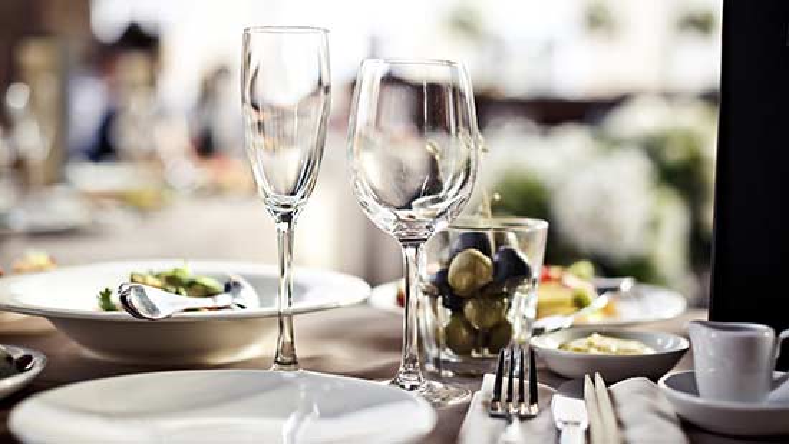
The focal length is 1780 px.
real length of the small white bowl seen at <610, 363>?
Answer:
I make the small white bowl seen at <610, 363> about 0.10m.
Which would measure longer end to end, the wine glass seen at <284, 138> or the white plate seen at <626, 307>?
Answer:
Probably the white plate.
Which is the more distant of the white plate seen at <626, 307> and the small white bowl seen at <610, 363>?
Answer:
It's the white plate.
narrower than 0.1m, the wine glass seen at <284, 138>? Return a boolean.
Answer:
True
